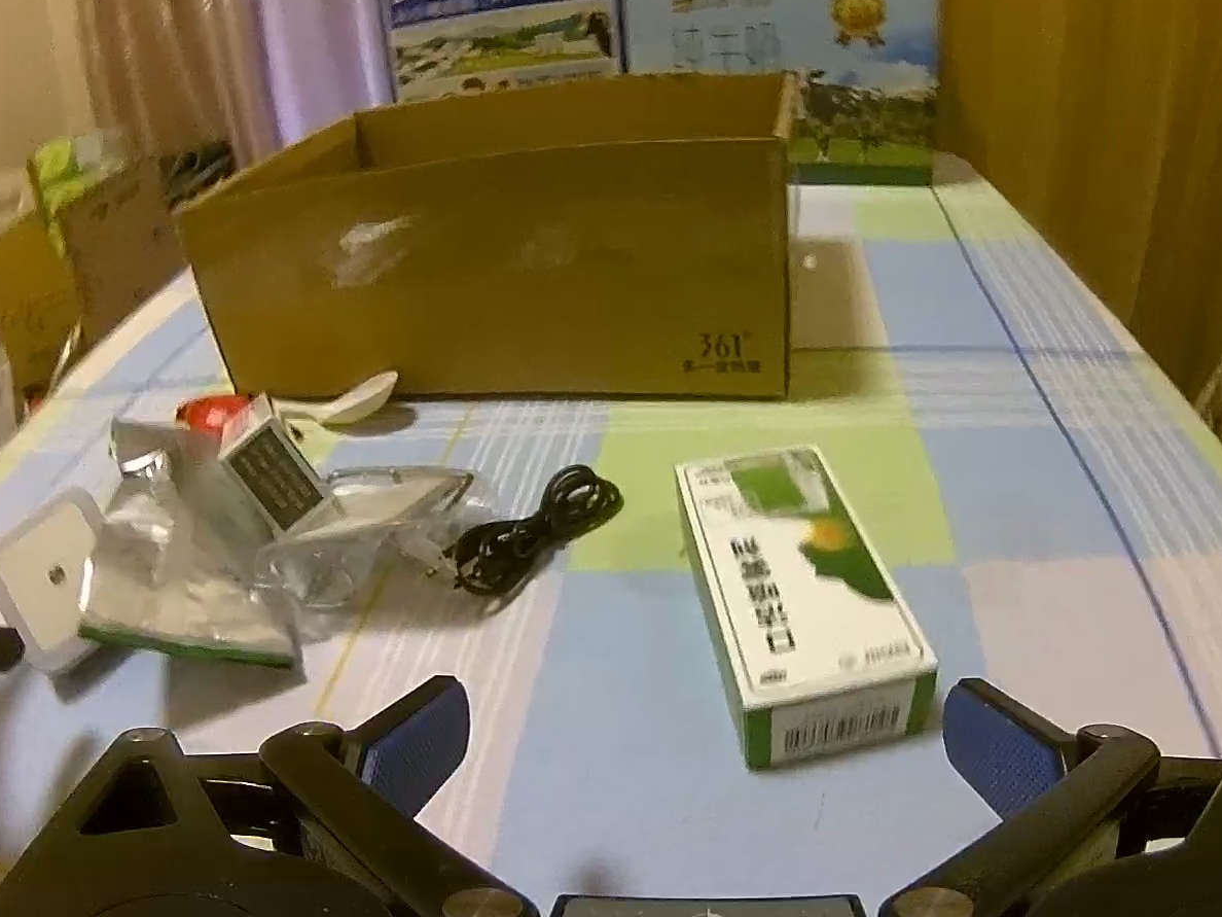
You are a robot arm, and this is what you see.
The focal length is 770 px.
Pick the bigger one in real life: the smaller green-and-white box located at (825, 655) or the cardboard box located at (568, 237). The cardboard box
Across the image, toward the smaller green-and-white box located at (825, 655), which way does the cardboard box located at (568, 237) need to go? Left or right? Right
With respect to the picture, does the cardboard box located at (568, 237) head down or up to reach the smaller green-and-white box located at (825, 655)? Down
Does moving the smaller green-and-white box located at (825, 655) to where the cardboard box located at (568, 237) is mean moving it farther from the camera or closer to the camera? Farther
